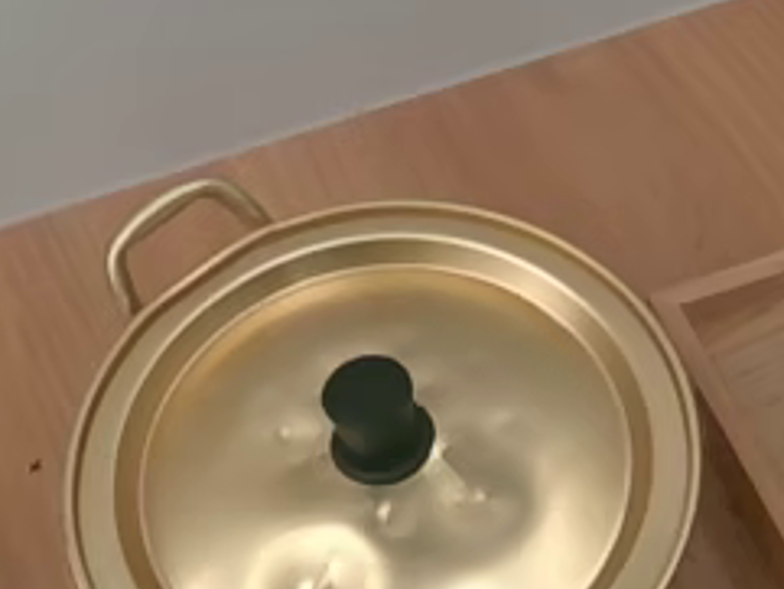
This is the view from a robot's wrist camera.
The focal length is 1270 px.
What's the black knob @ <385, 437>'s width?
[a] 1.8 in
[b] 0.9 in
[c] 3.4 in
b
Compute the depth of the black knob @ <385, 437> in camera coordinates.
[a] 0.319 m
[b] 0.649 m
a
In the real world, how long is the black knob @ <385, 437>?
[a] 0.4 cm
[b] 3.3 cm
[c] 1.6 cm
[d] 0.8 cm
b
